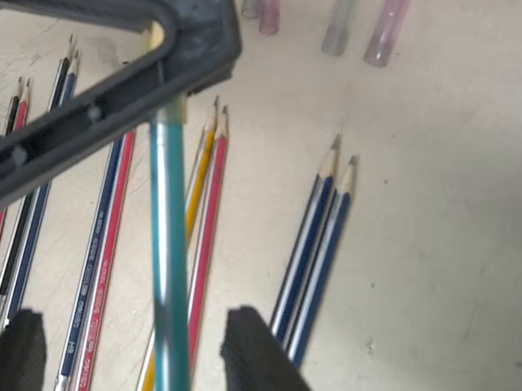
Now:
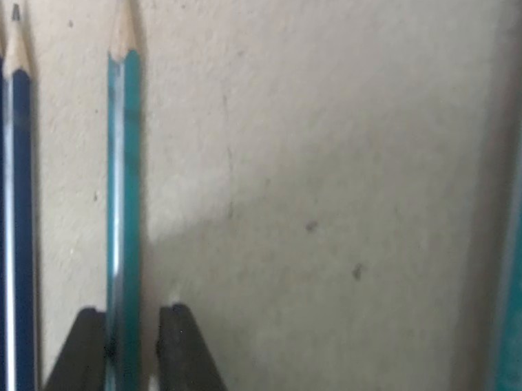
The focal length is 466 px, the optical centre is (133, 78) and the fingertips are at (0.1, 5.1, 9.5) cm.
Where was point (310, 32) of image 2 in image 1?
out of view
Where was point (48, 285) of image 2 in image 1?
[322, 318]
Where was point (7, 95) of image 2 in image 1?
[335, 203]
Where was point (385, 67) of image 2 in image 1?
out of view
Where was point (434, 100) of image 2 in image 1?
out of view
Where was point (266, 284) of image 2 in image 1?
[479, 383]
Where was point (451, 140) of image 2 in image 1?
out of view
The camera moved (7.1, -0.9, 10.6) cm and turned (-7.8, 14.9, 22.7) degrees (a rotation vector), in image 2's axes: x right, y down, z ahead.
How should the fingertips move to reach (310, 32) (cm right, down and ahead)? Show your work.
In image 1: out of view, so can't triangulate
Depth by eye ≈ 9.0 cm
Right of the camera = (x - centre x) · depth / focal length = (310 - 133) · 9.0 / 466 = 3.4 cm
Down from the camera = (y - centre y) · depth / focal length = (32 - 78) · 9.0 / 466 = -0.9 cm
From the fingertips = (right, down, depth) - fingertips = (3.4, -0.9, 9.0) - (0.1, 5.1, 9.5) = (3.3, -6.0, -0.5) cm
Between the fingers? no
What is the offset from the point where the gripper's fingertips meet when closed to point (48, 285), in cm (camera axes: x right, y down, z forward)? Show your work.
In image 1: (322, 318)
Lens distortion: small
Corrected for the turn = (322, 318) rotated by (7.8, -14.9, -22.7) degrees = (244, 172)
Shift in x = 244 - 48 = 196 px
Pixels from centre = 244 - 133 = 111 px
Depth = (focal length · move right - pixels from centre · move ahead) / shift = (466 · 7.1 - 111 · 10.6) / 196 = (3308.6 - 1176.6) / 196 = 2132 / 196 = 10.9 cm
Right of the camera ≈ -2.0 cm
Down from the camera ≈ 4.5 cm
From the fingertips = (right, down, depth) - fingertips = (-2.0, 4.5, 10.9) - (0.1, 5.1, 9.5) = (-2.1, -0.6, 1.4) cm
Between the fingers? maybe
